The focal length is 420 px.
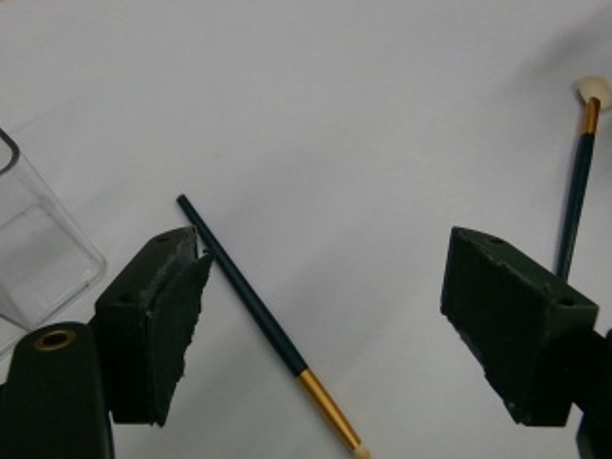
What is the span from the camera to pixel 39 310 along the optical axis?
0.181 metres

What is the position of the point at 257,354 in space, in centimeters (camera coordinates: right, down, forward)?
(-2.2, 5.6, 18.6)

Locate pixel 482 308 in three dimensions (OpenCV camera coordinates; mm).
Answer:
(37, 16, 88)

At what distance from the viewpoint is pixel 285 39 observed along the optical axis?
0.288 meters

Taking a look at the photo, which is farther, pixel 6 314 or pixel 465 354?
pixel 465 354

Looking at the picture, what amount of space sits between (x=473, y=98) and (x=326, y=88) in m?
0.097

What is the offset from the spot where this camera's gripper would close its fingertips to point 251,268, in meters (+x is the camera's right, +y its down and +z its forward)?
(-0.031, 0.012, 0.091)

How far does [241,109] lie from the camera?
9.94 inches

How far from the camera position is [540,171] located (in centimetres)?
25.3

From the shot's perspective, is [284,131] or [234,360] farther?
[284,131]

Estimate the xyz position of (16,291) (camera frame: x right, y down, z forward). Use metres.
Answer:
(-0.134, 0.029, 0.184)

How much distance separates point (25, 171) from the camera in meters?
0.125

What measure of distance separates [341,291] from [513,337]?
128 millimetres

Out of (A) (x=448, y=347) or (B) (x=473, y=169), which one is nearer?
(A) (x=448, y=347)

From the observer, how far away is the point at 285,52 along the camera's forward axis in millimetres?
281

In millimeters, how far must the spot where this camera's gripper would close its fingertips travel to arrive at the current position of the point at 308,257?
97

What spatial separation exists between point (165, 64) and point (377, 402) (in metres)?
0.236

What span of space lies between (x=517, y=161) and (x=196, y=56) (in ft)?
0.701

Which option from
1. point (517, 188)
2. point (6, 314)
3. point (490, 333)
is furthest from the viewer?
point (517, 188)

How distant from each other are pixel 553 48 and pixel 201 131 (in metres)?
0.261

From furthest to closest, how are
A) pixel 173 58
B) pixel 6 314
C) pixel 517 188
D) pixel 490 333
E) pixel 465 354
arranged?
pixel 173 58 → pixel 517 188 → pixel 465 354 → pixel 6 314 → pixel 490 333

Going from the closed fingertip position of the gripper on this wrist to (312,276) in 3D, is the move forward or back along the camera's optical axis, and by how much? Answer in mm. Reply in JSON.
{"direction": "forward", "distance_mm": 92}

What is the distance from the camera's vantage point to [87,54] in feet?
0.864

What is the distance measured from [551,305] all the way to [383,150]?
7.41 inches

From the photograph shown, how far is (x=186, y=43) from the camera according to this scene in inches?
10.88

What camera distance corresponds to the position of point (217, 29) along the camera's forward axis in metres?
0.286

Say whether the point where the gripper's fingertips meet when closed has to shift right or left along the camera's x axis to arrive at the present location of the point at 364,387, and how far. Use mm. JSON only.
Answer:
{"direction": "right", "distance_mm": 21}
